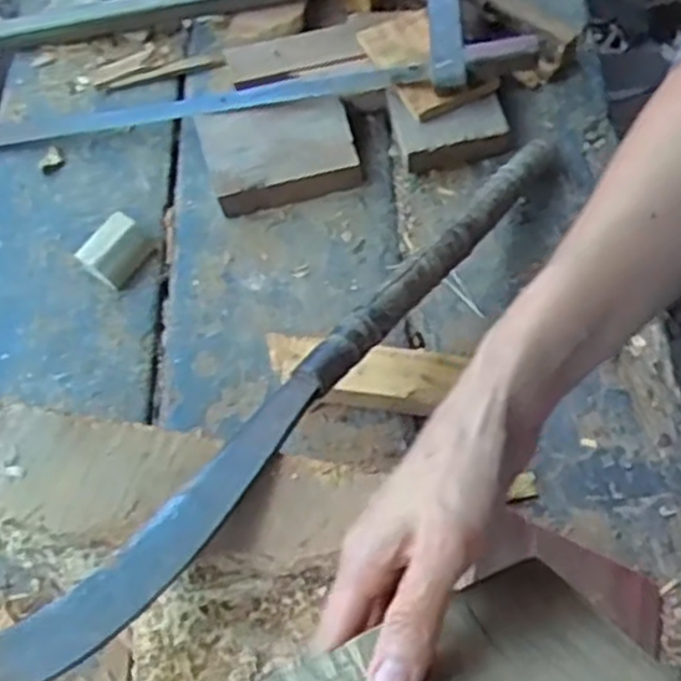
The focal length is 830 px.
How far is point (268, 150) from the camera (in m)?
0.80
